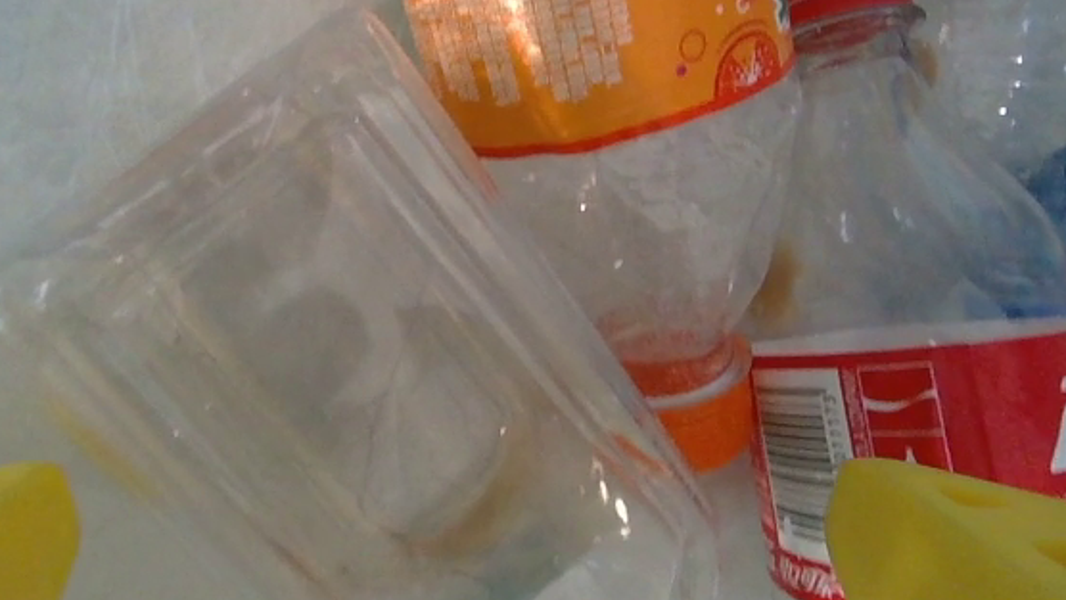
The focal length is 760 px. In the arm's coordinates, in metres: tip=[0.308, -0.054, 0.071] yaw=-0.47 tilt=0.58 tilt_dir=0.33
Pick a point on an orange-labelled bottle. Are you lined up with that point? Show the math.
Orange-labelled bottle: at (589, 6)
Where the gripper would land: (330, 394)
Error right in the image ≈ 0.022 m
Error up in the image ≈ 0.063 m
Image right, in the arm's axes = (cos(yaw), sin(yaw)) = (cos(-0.47), sin(-0.47)) = (0.892, -0.453)
Image up, in the arm's axes = (-sin(yaw), cos(yaw)) = (0.453, 0.892)
Move = error right × image right + error up × image up = 0.022 × (0.892, -0.453) + 0.063 × (0.453, 0.892) = (0.048, 0.046) m
New position = tip + move = (0.308, -0.054) + (0.048, 0.046) = (0.356, -0.008) m
Length of the move = √(0.048² + 0.046²) = 0.066 m
Lined up (within 0.02 m)? 0.066 ≥ 0.02, so no
